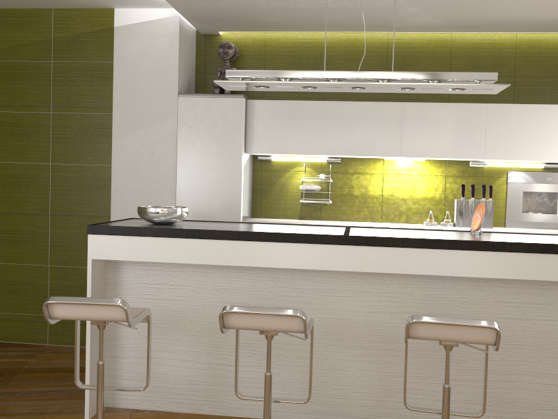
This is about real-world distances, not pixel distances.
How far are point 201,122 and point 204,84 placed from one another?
61 cm

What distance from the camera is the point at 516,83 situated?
4.74 meters

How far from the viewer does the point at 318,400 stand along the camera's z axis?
136 inches

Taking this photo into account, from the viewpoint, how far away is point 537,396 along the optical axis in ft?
10.7

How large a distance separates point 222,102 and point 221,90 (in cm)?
24

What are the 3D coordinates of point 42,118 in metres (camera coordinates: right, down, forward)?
(-1.93, -0.75, 4.81)

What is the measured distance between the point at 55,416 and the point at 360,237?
2074 mm

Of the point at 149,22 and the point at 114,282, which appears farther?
the point at 149,22

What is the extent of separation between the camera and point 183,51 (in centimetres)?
476

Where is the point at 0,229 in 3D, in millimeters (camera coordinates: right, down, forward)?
(-2309, 166, 4912)

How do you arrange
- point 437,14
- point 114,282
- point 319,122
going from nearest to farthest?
1. point 114,282
2. point 437,14
3. point 319,122

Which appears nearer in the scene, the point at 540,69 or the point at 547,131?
the point at 547,131

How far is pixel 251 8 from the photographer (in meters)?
4.26

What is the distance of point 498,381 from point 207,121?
2803 mm

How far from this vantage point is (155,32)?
4.65 meters

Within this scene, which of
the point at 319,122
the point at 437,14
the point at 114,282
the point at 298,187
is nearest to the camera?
the point at 114,282

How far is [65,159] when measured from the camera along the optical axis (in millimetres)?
4804

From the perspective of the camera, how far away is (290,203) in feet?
16.5

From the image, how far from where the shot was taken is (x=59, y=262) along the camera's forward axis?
4854 millimetres

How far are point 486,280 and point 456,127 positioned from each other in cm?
161

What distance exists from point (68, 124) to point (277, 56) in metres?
1.82

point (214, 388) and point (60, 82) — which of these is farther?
point (60, 82)

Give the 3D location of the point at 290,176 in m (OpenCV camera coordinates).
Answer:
(0.10, -0.29, 5.03)
